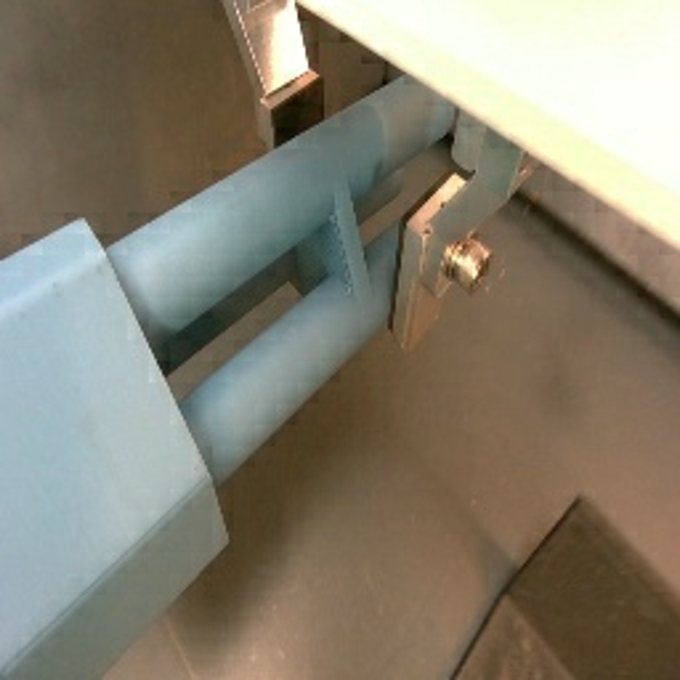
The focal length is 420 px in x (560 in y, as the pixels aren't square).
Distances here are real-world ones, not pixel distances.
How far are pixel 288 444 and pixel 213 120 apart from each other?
0.474 ft

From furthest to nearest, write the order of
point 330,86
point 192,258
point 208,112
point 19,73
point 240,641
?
point 330,86
point 208,112
point 19,73
point 240,641
point 192,258

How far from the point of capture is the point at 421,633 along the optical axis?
159mm

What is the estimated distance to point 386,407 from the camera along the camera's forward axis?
7.80 inches

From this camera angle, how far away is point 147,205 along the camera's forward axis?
0.22m

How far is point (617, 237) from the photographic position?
0.728 ft

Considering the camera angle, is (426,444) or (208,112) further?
(208,112)

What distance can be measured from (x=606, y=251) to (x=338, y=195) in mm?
161

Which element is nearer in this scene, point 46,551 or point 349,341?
point 46,551

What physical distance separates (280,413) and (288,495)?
0.04 metres

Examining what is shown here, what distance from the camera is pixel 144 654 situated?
0.15 meters

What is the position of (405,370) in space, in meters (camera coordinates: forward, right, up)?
(0.206, 0.036, -0.011)

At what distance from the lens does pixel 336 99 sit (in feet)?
0.90

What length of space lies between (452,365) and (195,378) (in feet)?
0.42

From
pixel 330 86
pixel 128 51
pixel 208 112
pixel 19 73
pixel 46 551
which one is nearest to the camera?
pixel 46 551

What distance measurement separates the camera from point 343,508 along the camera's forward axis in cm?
17.8

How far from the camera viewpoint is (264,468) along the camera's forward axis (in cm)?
18.5

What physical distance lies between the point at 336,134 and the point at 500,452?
0.419ft

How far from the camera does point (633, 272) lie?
21.9cm

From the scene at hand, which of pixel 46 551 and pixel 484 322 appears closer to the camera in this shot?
pixel 46 551

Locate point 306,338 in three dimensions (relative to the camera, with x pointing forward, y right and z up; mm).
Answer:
(165, -10, 0)

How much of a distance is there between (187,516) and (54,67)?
180 mm

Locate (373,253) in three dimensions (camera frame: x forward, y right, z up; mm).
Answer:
(191, 19, 30)
